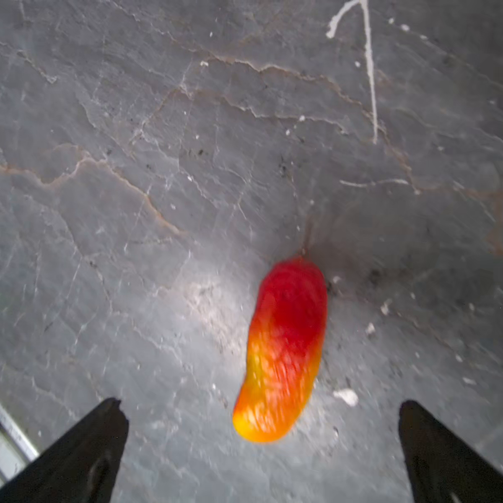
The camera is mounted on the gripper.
From the end effector fingertips to the long red-and-yellow fruit at (288, 323) it is 3.5cm.
